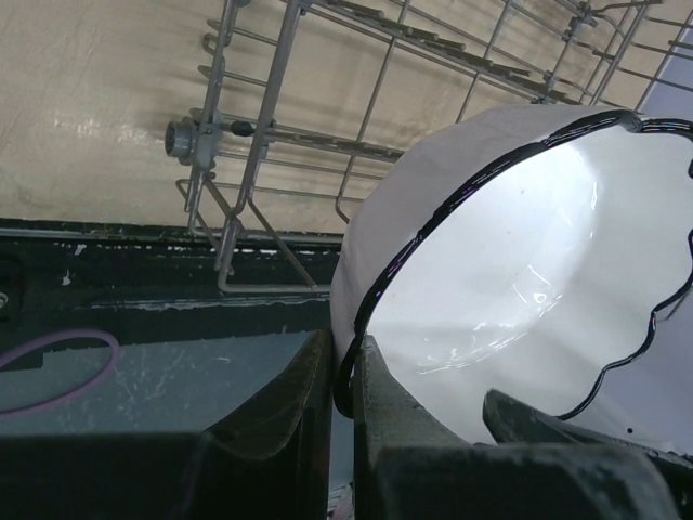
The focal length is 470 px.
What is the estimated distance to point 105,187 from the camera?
14.69 inches

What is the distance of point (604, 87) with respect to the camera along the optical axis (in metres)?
0.559

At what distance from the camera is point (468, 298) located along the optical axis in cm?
18.6

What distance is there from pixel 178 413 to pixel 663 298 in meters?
0.512

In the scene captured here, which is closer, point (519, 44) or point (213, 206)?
point (213, 206)

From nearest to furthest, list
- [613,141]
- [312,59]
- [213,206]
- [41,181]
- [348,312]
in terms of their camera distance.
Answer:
1. [348,312]
2. [613,141]
3. [41,181]
4. [312,59]
5. [213,206]

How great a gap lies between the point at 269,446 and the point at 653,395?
0.837m

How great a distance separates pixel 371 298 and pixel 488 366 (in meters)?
0.107

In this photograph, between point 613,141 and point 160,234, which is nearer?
point 613,141

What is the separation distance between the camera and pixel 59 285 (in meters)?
0.395

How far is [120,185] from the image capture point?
1.240 feet

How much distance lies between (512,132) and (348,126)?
345 millimetres

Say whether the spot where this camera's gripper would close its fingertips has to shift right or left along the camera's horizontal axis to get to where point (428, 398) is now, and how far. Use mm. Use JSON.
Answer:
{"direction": "right", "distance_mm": 32}

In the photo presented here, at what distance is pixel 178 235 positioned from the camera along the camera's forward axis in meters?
0.427

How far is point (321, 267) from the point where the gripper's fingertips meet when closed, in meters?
0.385

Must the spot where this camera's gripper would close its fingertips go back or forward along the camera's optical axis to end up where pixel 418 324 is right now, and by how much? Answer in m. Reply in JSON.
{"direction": "forward", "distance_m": 0.031}

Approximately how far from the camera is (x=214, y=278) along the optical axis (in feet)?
1.540

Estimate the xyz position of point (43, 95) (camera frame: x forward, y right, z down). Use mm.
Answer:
(320, -202, -109)

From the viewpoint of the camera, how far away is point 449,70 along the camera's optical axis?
0.468 m

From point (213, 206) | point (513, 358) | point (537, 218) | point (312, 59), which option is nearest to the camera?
point (537, 218)

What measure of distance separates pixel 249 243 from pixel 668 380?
0.667 meters

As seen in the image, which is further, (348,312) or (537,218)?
(537,218)

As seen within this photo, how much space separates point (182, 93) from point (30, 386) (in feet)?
0.974

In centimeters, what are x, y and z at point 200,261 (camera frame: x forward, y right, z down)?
(45.0, -13.7, 0.2)

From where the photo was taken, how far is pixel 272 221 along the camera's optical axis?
46.8 cm

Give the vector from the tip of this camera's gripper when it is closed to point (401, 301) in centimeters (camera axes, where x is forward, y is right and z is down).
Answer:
(2.1, 2.0, -1.0)

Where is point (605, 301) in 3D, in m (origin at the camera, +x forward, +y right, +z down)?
(0.184, 0.105, 0.017)
